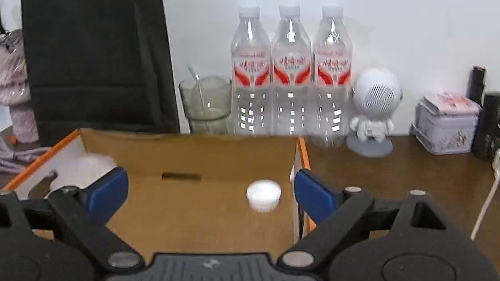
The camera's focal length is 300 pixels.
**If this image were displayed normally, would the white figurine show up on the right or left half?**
right

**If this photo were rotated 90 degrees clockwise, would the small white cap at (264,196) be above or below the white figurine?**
above

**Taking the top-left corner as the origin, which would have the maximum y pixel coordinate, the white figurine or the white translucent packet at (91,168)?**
the white translucent packet

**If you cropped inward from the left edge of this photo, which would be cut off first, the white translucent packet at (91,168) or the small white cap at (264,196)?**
the white translucent packet

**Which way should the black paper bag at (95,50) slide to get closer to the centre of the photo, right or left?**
right

